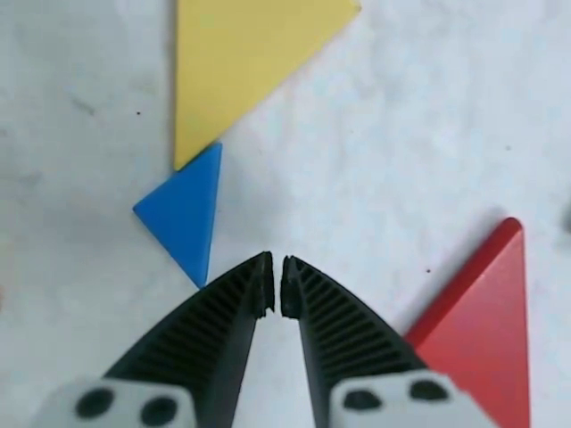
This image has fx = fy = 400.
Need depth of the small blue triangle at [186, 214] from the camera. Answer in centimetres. Around 12.0 cm.
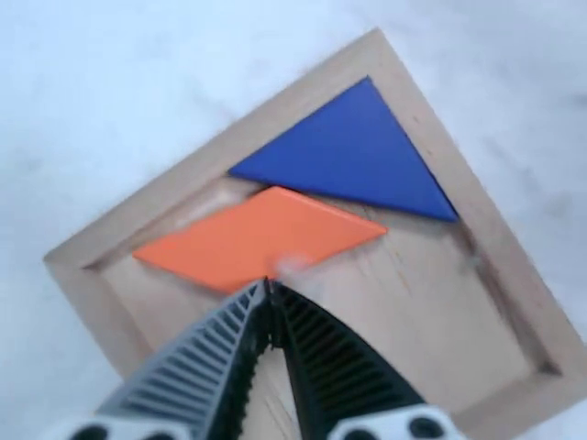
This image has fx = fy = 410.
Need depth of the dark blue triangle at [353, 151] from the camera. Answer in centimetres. Around 11.6 cm.
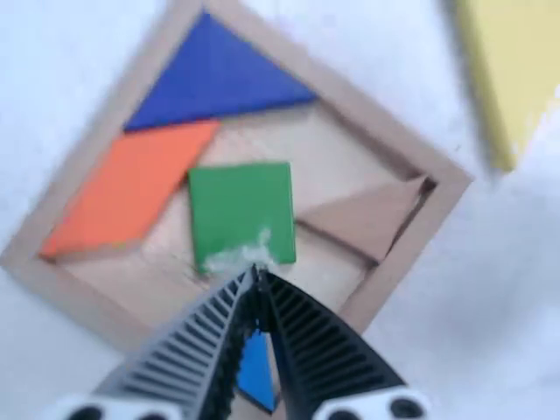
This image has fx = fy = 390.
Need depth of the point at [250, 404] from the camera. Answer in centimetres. Around 14.8 cm.
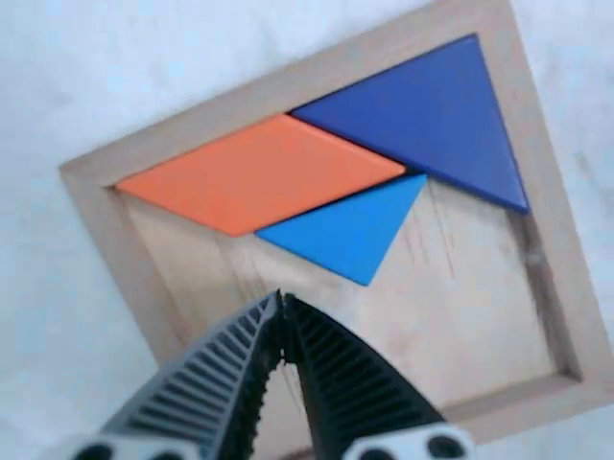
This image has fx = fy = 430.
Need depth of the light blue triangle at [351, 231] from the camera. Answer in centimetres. Around 11.3 cm.
